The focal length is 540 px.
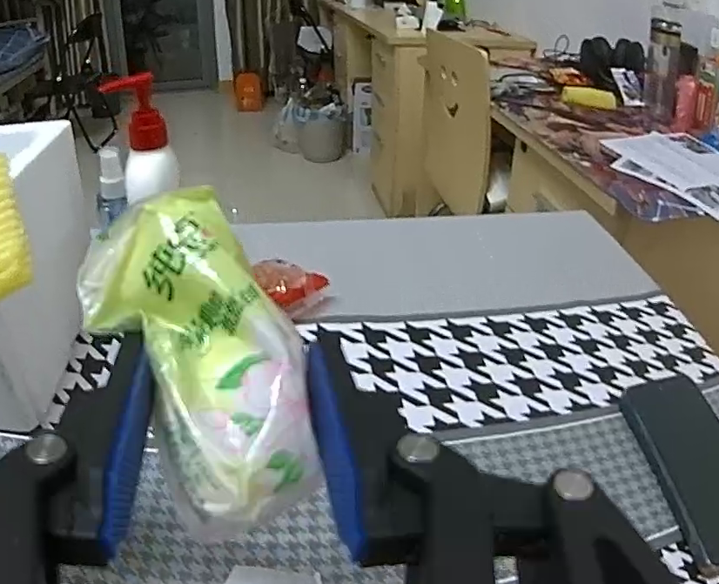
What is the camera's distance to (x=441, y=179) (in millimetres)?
1330

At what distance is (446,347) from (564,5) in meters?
1.603

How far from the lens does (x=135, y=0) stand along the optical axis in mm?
3217

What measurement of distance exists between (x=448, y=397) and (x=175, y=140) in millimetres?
2817

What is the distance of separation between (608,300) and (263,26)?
350.2cm

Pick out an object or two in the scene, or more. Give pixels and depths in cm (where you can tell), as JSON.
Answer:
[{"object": "small red packet", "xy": [291, 281], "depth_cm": 43.1}, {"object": "tabletop", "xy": [491, 359], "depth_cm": 40.7}, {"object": "dark phone", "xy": [695, 477]}, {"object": "box", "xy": [47, 177], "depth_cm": 31.1}]

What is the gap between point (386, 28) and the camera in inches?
72.17

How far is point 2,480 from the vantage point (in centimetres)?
6.3

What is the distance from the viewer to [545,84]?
1132 millimetres

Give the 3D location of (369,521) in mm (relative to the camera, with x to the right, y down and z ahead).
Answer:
(3, 34, 75)

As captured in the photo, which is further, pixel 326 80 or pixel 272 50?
pixel 272 50

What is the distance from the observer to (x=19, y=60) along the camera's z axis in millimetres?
2586

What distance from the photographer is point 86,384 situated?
350mm

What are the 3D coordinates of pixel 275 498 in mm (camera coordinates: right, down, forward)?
(-15, 42, 101)

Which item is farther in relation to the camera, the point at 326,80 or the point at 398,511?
the point at 326,80

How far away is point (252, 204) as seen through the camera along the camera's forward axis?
219.8cm

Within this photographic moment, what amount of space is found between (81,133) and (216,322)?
10.964ft

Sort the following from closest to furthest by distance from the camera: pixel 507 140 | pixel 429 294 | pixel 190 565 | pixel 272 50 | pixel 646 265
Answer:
1. pixel 190 565
2. pixel 429 294
3. pixel 646 265
4. pixel 507 140
5. pixel 272 50
